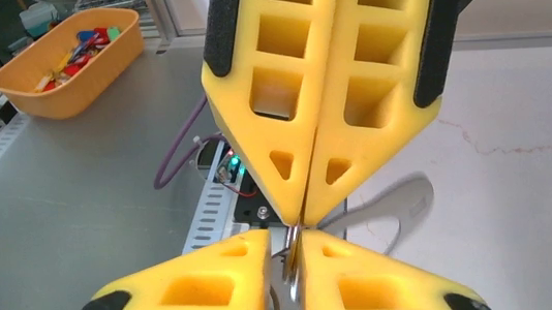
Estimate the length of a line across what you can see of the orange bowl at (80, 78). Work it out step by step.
Real size ≈ 24.9 cm
Edges: (17, 108), (138, 15)
Size in pixels = √((138 - 17)² + (108 - 15)²) = 153 px
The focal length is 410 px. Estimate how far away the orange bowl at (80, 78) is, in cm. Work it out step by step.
Distance from the camera = focal length · real size / size in pixels = 410 · 24.9 / 153 = 66.7 cm
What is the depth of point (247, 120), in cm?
8.2
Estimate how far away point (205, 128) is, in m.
0.57
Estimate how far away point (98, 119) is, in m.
0.62
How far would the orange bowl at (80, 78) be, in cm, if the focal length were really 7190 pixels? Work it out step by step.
Distance from the camera = focal length · real size / size in pixels = 7190 · 24.9 / 153 = 1170.1 cm
